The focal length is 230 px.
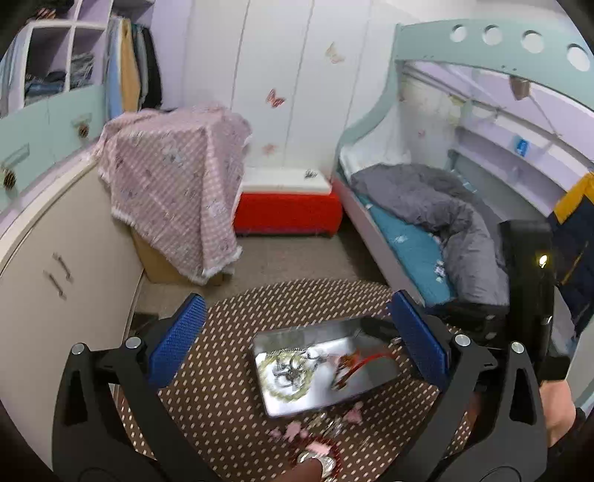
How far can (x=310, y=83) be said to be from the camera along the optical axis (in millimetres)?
1270

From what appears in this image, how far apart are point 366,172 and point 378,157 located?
340 millimetres

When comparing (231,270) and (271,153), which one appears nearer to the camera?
(231,270)

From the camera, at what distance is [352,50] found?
1.151m

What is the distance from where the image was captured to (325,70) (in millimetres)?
1226

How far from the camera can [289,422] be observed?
0.633 feet

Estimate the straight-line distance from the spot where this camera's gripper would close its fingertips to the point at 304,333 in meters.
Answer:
0.143

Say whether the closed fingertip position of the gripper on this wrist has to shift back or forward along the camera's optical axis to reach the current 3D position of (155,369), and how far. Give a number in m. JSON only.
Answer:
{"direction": "back", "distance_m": 0.074}

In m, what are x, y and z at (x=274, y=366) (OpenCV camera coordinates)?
(-0.029, 0.168, 0.245)

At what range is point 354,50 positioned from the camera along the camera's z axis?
1150mm

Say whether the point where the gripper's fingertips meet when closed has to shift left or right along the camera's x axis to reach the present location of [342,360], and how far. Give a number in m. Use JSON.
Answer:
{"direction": "right", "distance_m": 0.058}

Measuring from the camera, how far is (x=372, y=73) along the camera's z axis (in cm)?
126.7

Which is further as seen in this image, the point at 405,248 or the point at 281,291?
the point at 405,248

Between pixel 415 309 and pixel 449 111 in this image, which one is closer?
pixel 415 309

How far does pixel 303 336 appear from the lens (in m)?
0.250

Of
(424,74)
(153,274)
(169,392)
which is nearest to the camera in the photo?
(169,392)

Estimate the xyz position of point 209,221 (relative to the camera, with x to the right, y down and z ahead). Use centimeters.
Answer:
(-32.9, -3.1, 81.3)

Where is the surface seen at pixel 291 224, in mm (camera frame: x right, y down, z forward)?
(-41, -39, 1478)

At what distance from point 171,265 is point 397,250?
1.076 meters

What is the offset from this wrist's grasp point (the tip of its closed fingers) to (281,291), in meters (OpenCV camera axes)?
(-0.026, 0.062, 0.224)

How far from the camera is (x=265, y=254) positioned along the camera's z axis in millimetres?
1423

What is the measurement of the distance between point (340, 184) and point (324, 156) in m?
0.252

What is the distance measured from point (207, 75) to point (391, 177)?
132.9 cm

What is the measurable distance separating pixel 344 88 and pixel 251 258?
4.194 feet

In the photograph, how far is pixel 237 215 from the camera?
1.357 meters

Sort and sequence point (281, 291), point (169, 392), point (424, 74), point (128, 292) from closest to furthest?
point (169, 392), point (281, 291), point (128, 292), point (424, 74)

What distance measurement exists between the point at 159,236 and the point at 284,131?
103.7cm
